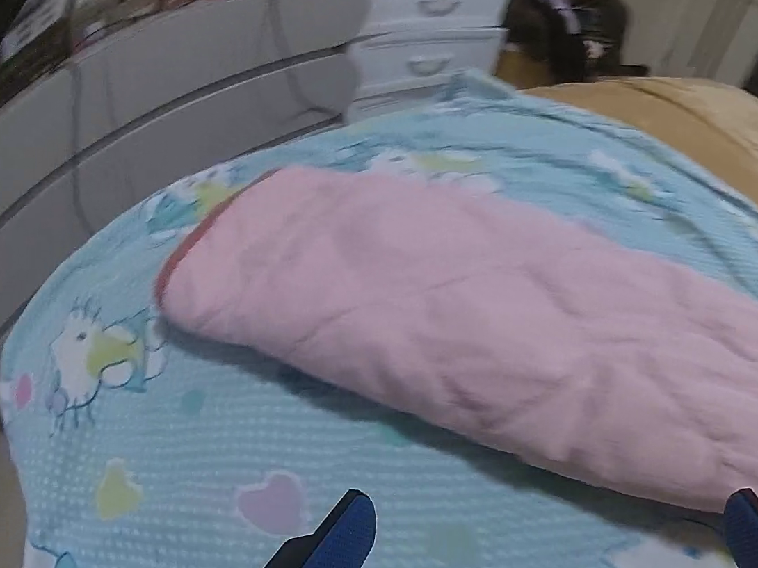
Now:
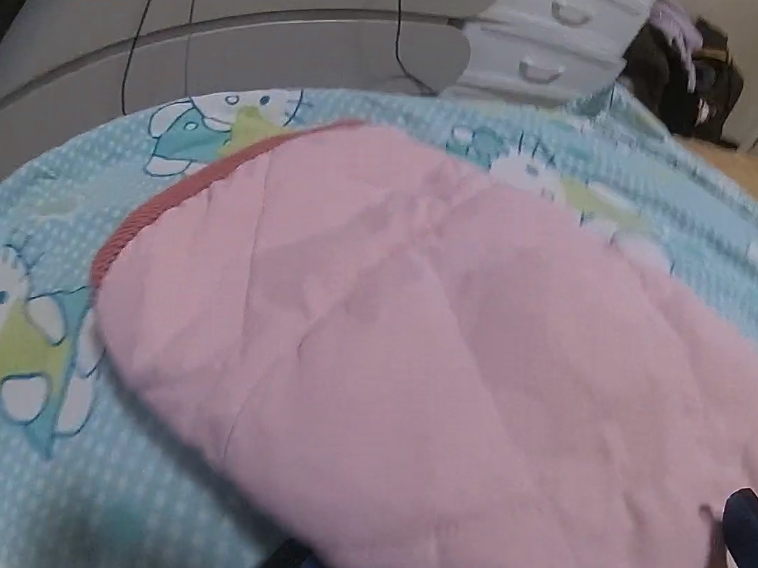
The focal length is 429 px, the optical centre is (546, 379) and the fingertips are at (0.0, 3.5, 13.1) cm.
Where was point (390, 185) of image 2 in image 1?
[299, 199]
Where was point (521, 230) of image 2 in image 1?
[373, 198]
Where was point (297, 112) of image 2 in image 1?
[237, 175]
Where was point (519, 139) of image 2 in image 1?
[382, 141]
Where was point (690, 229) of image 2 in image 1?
[527, 157]
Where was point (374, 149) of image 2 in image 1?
[286, 183]
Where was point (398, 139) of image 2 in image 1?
[299, 171]
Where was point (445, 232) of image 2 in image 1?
[332, 212]
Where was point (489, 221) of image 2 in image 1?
[355, 199]
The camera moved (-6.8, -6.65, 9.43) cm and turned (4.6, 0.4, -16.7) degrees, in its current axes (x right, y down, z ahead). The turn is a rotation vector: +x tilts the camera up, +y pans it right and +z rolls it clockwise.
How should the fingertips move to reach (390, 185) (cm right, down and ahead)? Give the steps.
Match in image 1: (299, 199)
Lens distortion: too large to triangulate
Depth by eye ≈ 15.1 cm
Right of the camera ≈ -6.2 cm
Down from the camera ≈ -7.7 cm
Offset = (right, down, depth) - fingertips = (-6.2, -7.7, 15.1) - (0.0, 3.5, 13.1) = (-6.2, -11.2, 2.0) cm
Between the fingers? no
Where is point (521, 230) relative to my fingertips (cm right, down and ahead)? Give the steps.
Match in image 1: (373, 198)
Lens distortion: too large to triangulate
Depth by eye ≈ 15.6 cm
Right of the camera ≈ -1.0 cm
Down from the camera ≈ -5.7 cm
Offset = (right, down, depth) - fingertips = (-1.0, -5.7, 15.6) - (0.0, 3.5, 13.1) = (-1.0, -9.2, 2.5) cm
Between the fingers? no
